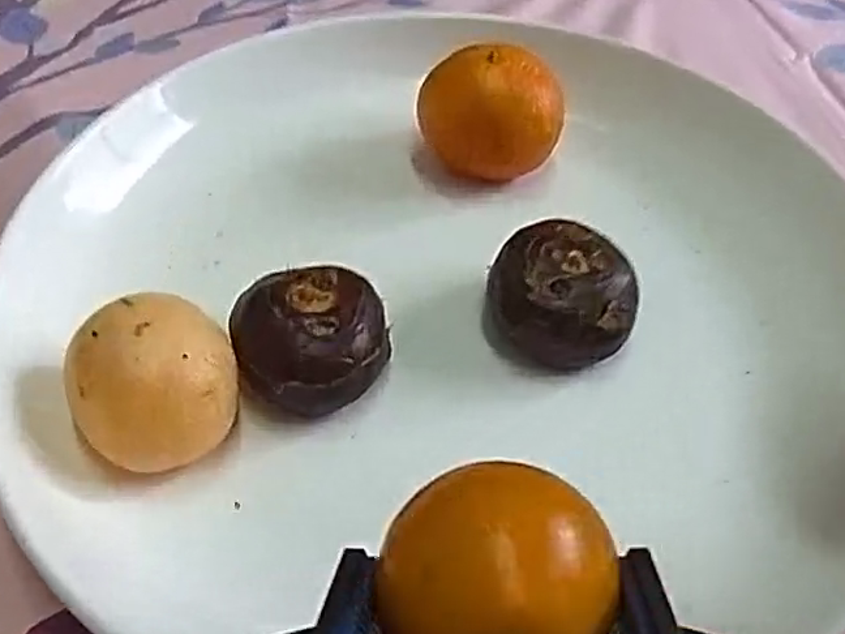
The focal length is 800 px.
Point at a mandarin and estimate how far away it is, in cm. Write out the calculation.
Pixel: (489, 112)
Endpoints: (416, 113), (565, 113)
Size in the image = 565 − 416 = 149 px
Physical size ≈ 4.7 cm
Depth = focal length × physical size ÷ size in the image = 800 × 4.7 ÷ 149 = 25.2 cm
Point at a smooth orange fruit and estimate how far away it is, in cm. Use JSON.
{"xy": [496, 585], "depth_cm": 10.0}
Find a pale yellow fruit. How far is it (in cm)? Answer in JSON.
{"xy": [150, 382], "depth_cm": 16.3}
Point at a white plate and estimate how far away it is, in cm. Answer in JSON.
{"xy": [767, 354], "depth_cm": 22.3}
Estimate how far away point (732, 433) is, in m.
0.205
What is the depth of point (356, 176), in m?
0.257
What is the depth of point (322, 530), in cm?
17.6
